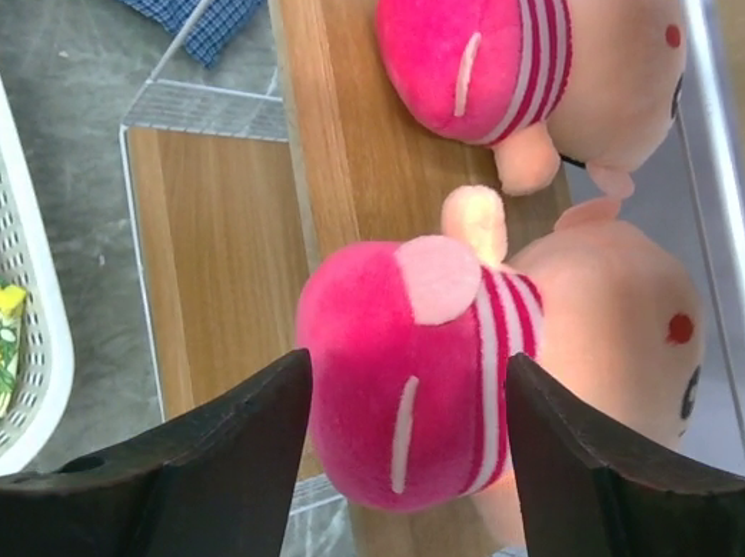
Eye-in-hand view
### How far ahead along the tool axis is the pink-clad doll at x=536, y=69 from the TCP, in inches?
5.7 in

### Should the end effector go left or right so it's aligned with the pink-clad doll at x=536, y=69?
right

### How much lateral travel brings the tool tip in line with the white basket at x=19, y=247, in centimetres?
22.1 cm to the left

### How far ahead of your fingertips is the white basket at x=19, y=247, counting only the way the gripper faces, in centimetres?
13.4 cm

